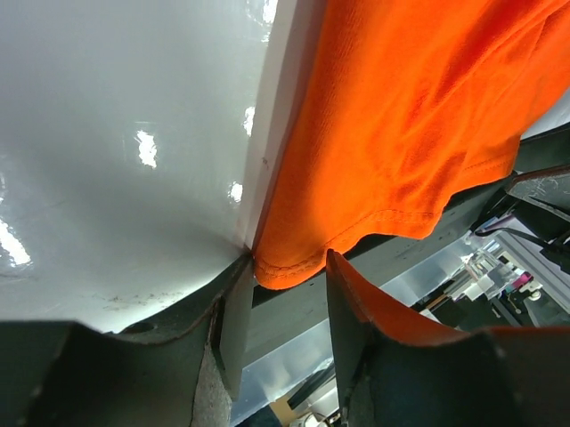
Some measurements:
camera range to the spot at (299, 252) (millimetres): 140
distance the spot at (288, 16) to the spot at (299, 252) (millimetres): 88
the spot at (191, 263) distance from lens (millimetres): 127
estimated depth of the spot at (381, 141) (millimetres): 129
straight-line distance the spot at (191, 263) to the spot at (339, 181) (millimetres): 62
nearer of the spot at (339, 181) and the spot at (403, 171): spot at (339, 181)
